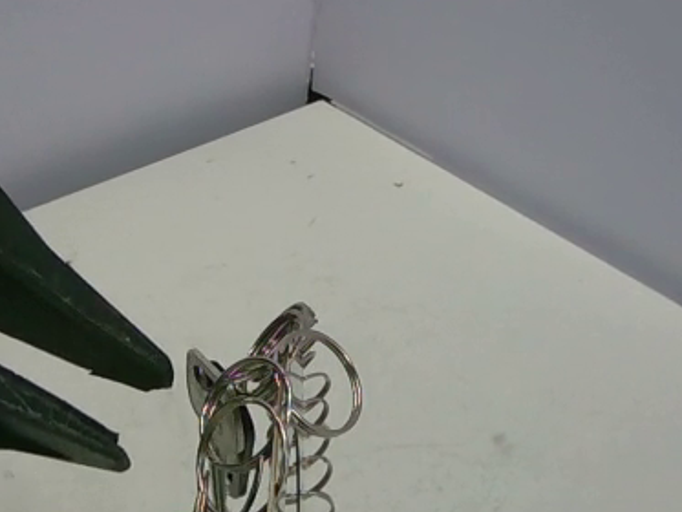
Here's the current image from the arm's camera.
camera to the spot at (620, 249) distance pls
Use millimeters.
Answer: Around 636 millimeters
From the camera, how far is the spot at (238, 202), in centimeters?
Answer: Around 60.9 centimeters
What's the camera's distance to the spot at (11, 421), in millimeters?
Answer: Around 137 millimeters
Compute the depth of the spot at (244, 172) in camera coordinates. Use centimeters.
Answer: Around 63.4 centimeters
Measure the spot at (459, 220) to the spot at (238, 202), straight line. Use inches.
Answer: Around 7.3 inches
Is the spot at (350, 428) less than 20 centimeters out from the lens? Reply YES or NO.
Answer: NO
